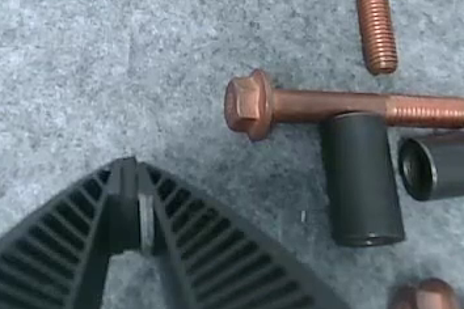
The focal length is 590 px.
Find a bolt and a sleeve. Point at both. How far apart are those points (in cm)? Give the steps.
Bolt: at (346, 106), depth: about 17.2 cm
Sleeve: at (362, 177), depth: about 15.8 cm
Offset in the image plane: about 1.8 cm
Depth offset = 17.2 - 15.8 = 1.4 cm
Straight-line distance = sqrt(offset in the image plane^2 + depth offset^2) = sqrt(1.8^2 + 1.4^2) = 2.3 cm
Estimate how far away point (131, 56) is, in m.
0.183
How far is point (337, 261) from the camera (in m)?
0.163
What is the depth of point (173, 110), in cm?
17.7
